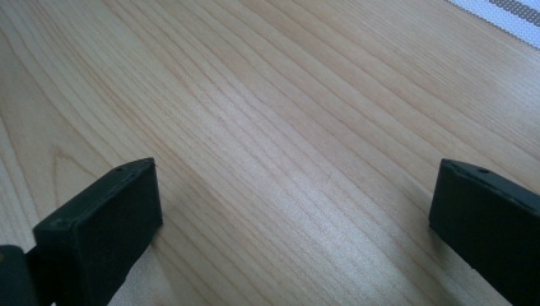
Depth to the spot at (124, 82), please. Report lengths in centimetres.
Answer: About 12.4 centimetres
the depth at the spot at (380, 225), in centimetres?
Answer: About 9.6 centimetres
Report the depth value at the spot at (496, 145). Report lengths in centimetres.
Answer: About 10.9 centimetres
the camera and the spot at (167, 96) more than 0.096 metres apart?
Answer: Yes
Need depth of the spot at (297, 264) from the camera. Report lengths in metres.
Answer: About 0.091 metres
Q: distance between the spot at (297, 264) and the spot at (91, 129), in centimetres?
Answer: About 9.7 centimetres
